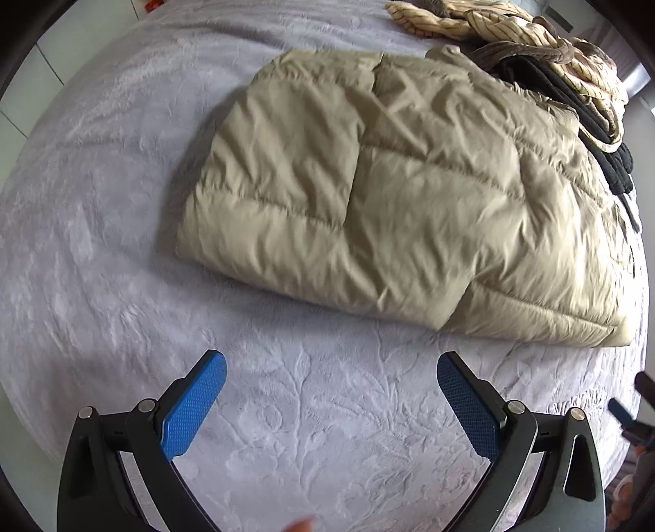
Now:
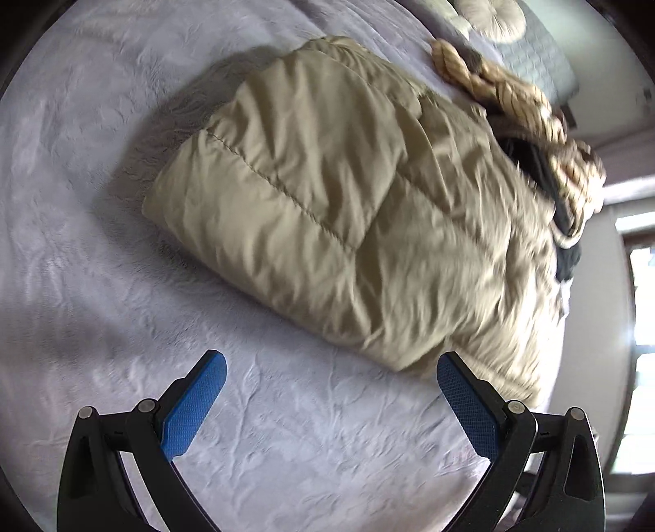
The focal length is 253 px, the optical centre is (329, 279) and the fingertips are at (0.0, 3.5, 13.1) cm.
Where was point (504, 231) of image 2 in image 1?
[503, 152]
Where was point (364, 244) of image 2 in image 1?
[348, 217]
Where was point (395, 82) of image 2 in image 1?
[340, 69]
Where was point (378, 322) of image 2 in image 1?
[381, 283]
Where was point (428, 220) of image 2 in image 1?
[401, 174]
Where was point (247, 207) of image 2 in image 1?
[242, 225]
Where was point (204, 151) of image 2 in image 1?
[201, 198]
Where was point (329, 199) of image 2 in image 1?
[307, 193]
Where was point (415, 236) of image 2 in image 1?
[392, 193]
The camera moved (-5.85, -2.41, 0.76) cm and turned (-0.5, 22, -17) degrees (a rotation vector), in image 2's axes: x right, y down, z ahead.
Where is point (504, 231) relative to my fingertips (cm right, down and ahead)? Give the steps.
In image 1: (503, 152)
Lens distortion: too large to triangulate
Depth: about 18.2 cm
Right of the camera: about 15.4 cm
Down from the camera: about -4.3 cm
Offset = (right, down, depth) - fingertips = (15.4, -4.3, 18.2) - (0.0, 3.5, 13.1) = (15.4, -7.8, 5.1) cm
Would the fingertips close on that exact spot? no
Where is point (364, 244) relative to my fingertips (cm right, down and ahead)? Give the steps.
In image 1: (348, 217)
Lens distortion: small
Corrected for the turn = (348, 217) rotated by (0.5, -22, 17) degrees = (269, 206)
Disparity in x = 269 - 364 = -95 px
Pixels from centre = 269 - 329 = -60 px
Depth = (focal length * move right - pixels from centre * move ahead) / disparity = (253 * (-5.85) - (-60) * 0.76) / (-95) = (-1480.05 - (-45.6)) / (-95) = -1434.45 / (-95) = 15.1 cm
Right of the camera = (x - centre x) * depth / focal length = (364 - 329) * 15.1 / 253 = 2.1 cm
Down from the camera = (y - centre y) * depth / focal length = (244 - 279) * 15.1 / 253 = -2.1 cm
Offset = (right, down, depth) - fingertips = (2.1, -2.1, 15.1) - (0.0, 3.5, 13.1) = (2.1, -5.6, 2.0) cm
Would the fingertips close on that exact spot? no
